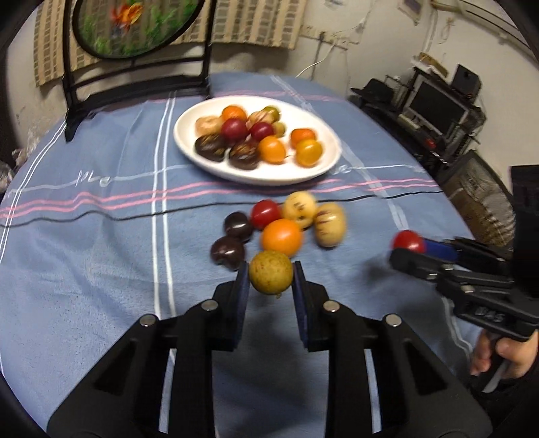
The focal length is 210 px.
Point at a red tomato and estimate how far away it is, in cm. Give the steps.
Pixel: (266, 210)
Edges: (251, 221), (278, 204)
Span in the image = sqrt((278 - 251)**2 + (221 - 204)**2) = 32 px
True span ~ 3.3 cm
Depth = focal length * true span / span in the image = 210 * 3.3 / 32 = 21.7 cm
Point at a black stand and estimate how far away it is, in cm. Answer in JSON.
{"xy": [188, 86], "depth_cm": 38.6}
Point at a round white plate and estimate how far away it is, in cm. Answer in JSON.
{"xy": [326, 135], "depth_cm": 32.8}
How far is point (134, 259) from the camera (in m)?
0.164
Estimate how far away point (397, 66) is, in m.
1.029
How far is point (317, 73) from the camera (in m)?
1.024
